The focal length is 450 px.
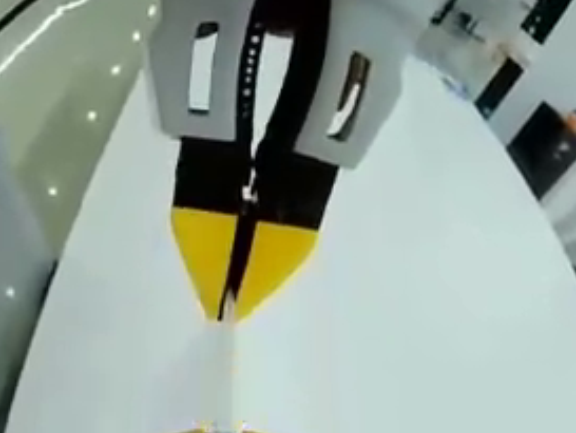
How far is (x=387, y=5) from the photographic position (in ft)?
0.362

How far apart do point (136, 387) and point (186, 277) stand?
14.0 centimetres

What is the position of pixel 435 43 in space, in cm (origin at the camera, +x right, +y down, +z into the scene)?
(193.2, -216.4, 515.0)

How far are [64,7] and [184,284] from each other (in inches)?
124.46

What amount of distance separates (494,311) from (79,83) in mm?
2307

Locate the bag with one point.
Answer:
(224,374)

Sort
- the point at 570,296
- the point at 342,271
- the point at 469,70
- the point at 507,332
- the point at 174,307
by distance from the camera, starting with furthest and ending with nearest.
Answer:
the point at 469,70 → the point at 570,296 → the point at 507,332 → the point at 342,271 → the point at 174,307

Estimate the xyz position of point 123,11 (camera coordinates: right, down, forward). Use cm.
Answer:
(-122.9, -160.9, 302.9)

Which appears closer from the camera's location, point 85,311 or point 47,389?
point 47,389

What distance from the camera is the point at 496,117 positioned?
10.044 ft

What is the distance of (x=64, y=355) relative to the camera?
0.339 meters

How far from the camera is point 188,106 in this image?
5.00 inches

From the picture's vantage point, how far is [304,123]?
13.3 cm

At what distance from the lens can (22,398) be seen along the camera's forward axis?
293 mm

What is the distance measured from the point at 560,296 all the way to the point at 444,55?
4.828m

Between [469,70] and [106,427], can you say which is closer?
[106,427]

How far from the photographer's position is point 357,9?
0.368ft

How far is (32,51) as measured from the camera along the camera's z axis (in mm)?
2206
